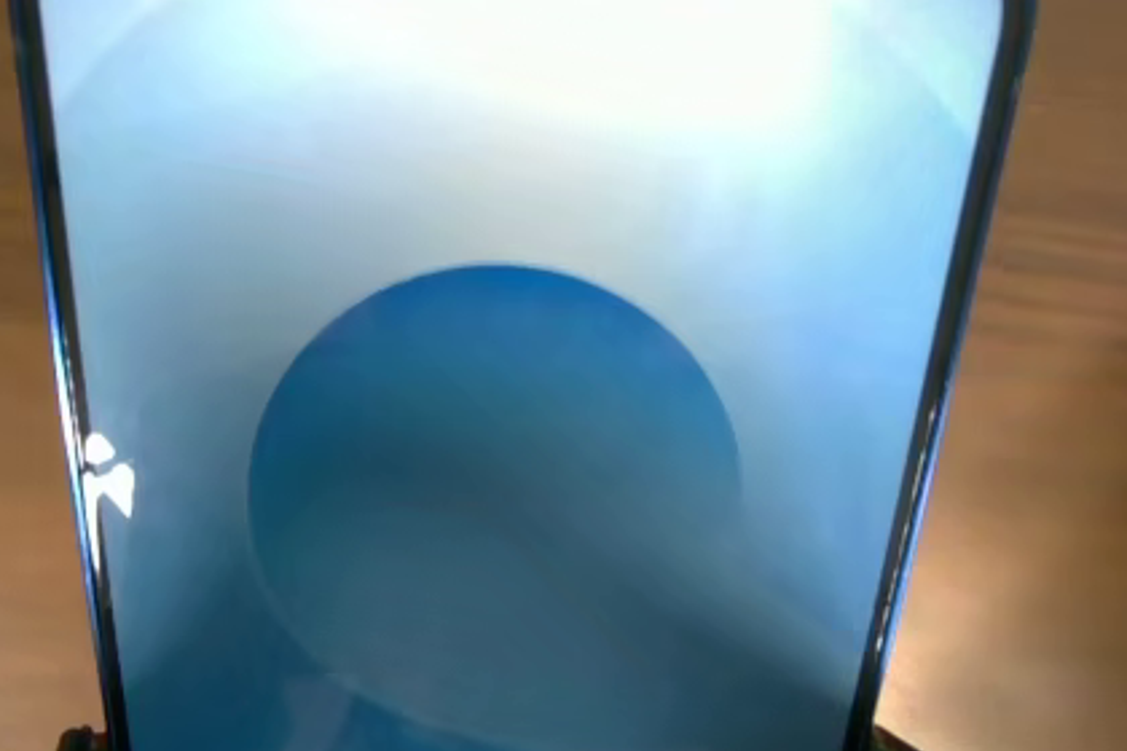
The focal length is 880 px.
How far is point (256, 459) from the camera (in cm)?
8.1
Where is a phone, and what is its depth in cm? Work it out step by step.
Position in the image: (508, 250)
Endpoints: (73, 469), (929, 469)
Apparent size = 929 − 73 = 856 px
Real size ≈ 8.0 cm
Depth = focal length × real size ÷ apparent size = 880 × 8.0 ÷ 856 = 8.2 cm
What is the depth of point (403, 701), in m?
0.087
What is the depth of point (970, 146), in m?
0.071
